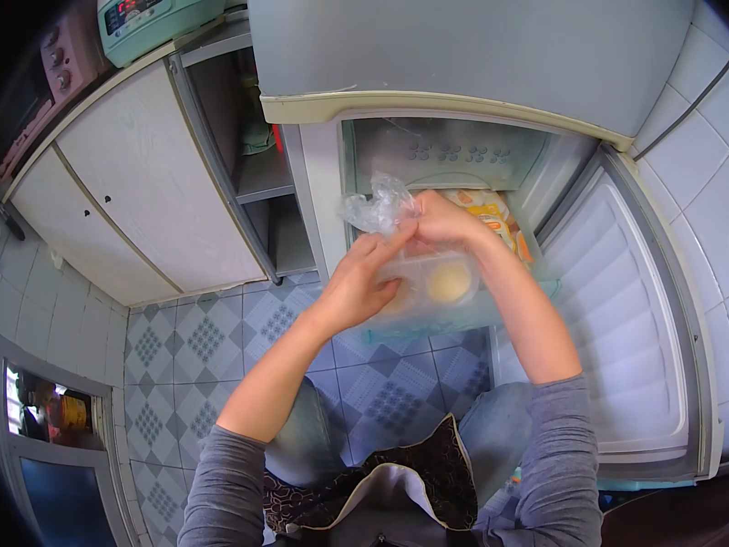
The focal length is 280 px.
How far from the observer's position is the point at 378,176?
0.351 m

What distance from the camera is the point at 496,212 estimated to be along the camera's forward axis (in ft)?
1.679

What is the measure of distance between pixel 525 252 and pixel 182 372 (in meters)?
1.034

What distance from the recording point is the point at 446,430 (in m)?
0.455

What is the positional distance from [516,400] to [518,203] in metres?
0.400

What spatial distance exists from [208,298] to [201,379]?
0.929ft

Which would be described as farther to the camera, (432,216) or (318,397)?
(318,397)

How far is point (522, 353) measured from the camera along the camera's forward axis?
278 millimetres

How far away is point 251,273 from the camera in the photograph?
836 mm

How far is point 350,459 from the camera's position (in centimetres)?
65.2

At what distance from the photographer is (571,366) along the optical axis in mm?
243

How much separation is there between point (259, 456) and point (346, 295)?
0.237 metres

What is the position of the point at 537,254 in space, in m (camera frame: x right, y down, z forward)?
(0.342, -0.043, 0.480)

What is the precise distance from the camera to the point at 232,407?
29.0 centimetres

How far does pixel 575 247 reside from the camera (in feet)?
1.239

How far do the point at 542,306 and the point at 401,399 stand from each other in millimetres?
590

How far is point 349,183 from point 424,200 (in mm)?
171

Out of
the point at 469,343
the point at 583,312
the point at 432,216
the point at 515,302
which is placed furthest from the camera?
the point at 469,343

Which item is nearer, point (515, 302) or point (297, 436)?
point (515, 302)

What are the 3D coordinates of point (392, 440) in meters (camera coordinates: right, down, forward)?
(0.070, 0.461, 0.673)

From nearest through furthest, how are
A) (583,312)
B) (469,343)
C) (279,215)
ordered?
(583,312), (469,343), (279,215)

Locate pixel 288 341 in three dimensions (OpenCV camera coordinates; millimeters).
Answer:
(-91, 78, 316)
